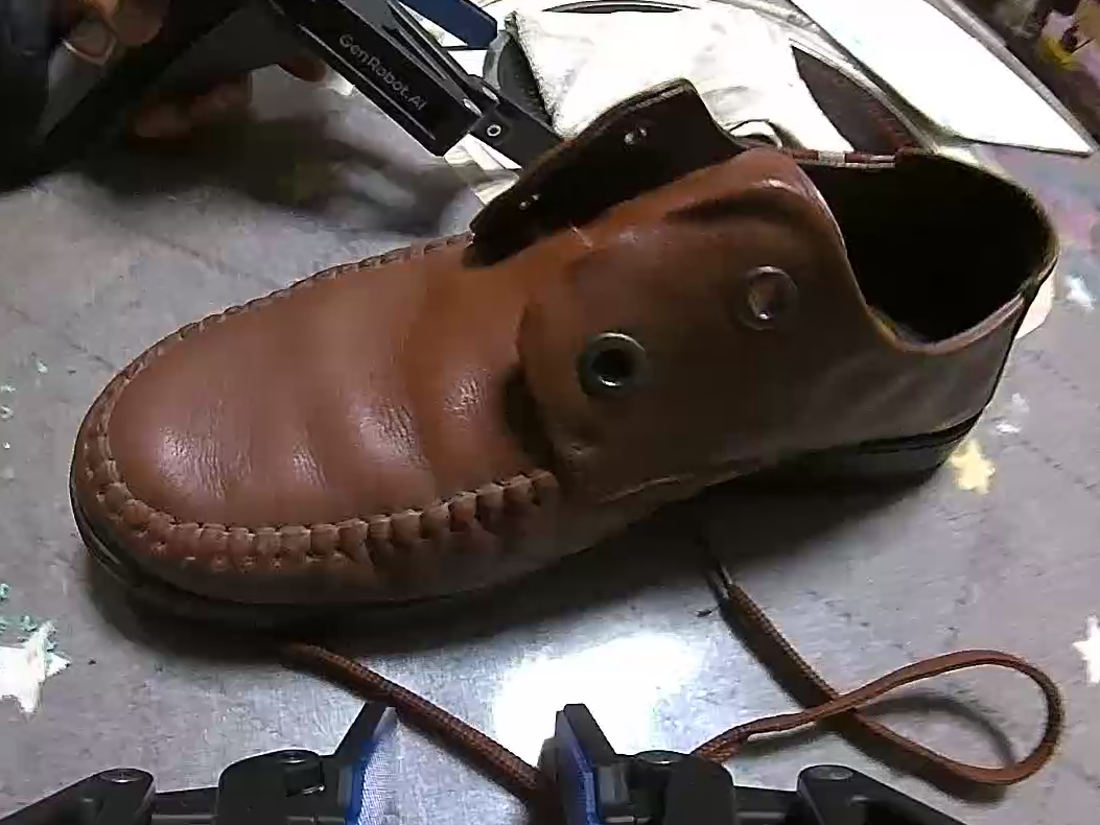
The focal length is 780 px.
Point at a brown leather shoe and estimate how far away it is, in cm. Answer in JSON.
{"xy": [677, 310], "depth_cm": 12.7}
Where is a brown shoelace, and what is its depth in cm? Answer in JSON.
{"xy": [758, 631], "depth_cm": 18.6}
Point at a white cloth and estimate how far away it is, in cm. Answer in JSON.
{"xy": [590, 61], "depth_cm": 29.4}
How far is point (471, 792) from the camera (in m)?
0.164
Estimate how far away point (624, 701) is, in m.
0.176
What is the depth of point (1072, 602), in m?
0.198
